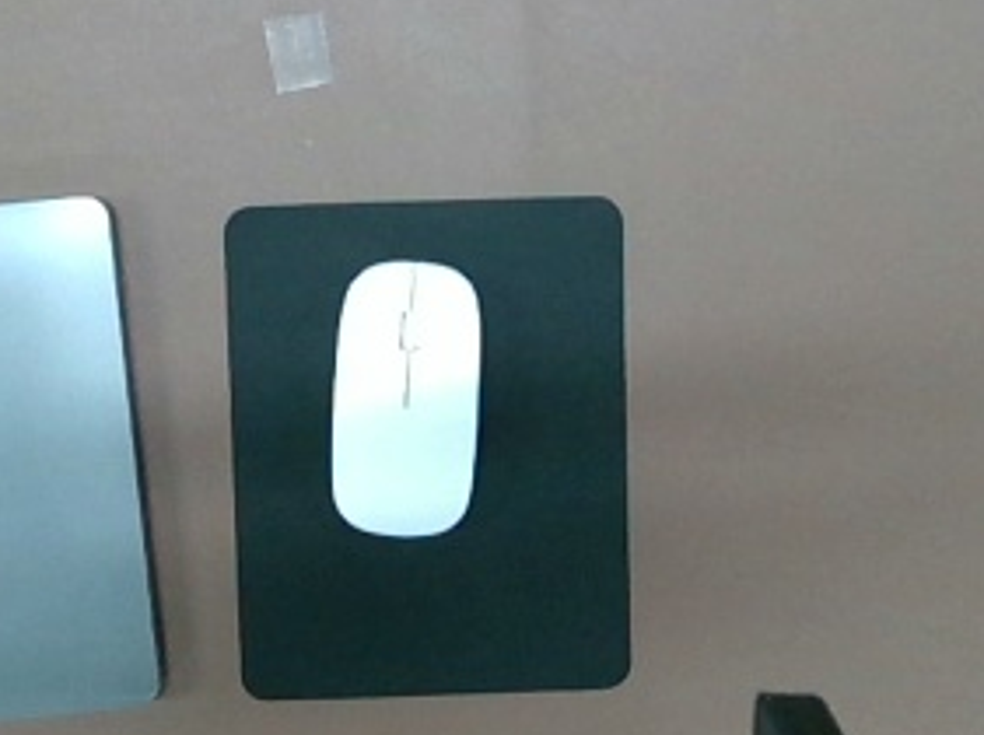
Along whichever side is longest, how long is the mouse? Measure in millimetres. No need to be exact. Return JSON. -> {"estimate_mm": 111}
